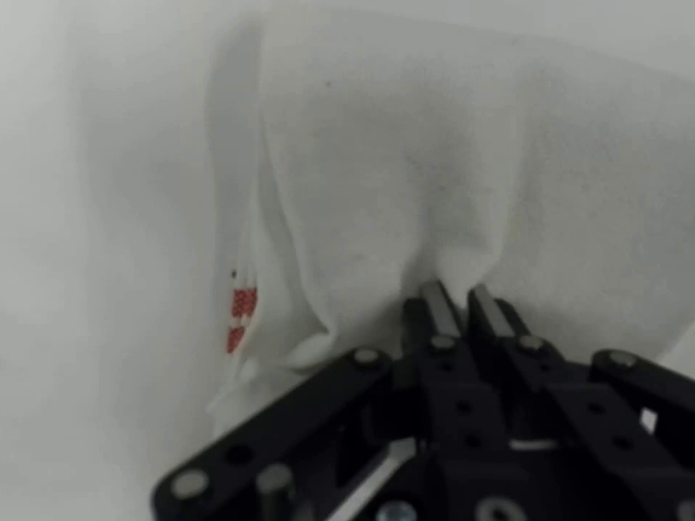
Between the point at (5, 340) and the white cloth @ (354, 181), what's the distance?
13.8 centimeters.
Estimate the distance from the camera to the white cloth @ (354, 181).
15.5 centimeters.
What's the camera's distance to the point at (97, 110)?
16.7 centimeters.
Farther one, the point at (595, 302) or the point at (5, 340)?
The point at (5, 340).
Could you work out the distance between the point at (153, 480) and the point at (97, 110)?
13.7 centimeters.
